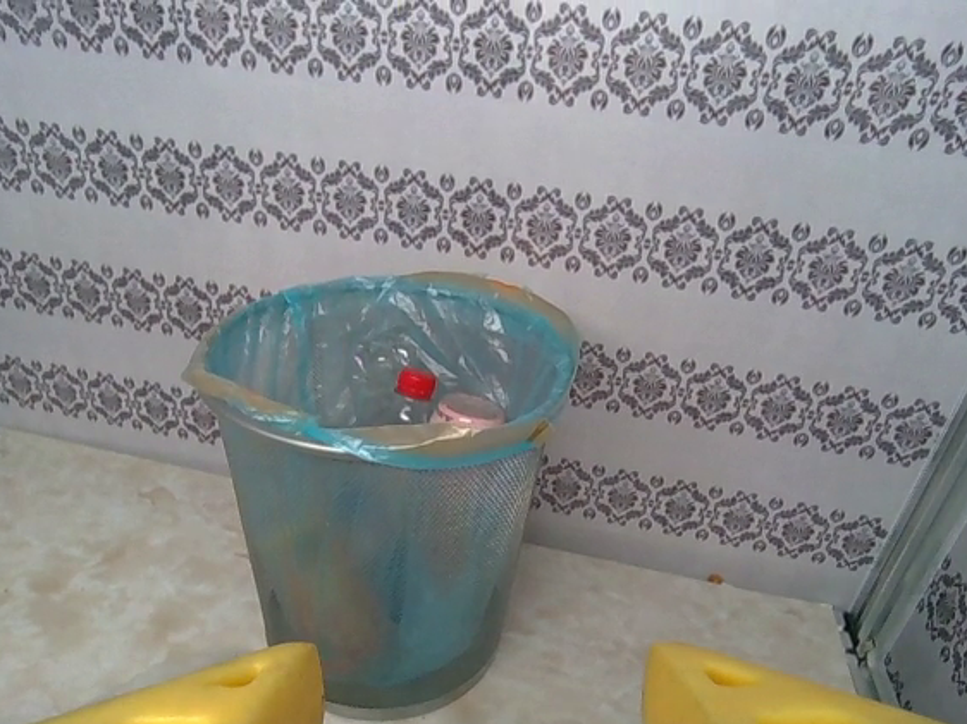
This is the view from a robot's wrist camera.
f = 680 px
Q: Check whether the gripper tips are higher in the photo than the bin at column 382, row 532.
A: No.
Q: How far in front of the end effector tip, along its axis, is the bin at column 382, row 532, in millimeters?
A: About 284 mm, forward only.
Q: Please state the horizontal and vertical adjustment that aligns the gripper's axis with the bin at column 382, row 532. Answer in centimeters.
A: Move 6.1 cm to the left and 17.6 cm down.
